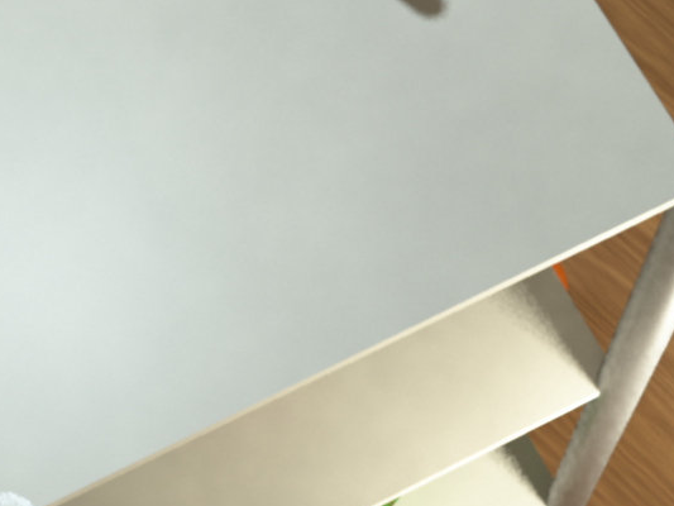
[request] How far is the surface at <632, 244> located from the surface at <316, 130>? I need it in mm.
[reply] 686
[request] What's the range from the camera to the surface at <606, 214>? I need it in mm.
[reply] 557
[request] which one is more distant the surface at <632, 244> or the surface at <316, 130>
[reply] surface at <632, 244>
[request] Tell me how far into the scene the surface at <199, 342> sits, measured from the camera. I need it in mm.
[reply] 541
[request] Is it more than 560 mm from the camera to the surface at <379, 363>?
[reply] Yes.
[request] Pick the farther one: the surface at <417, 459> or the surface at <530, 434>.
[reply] surface at <530, 434>
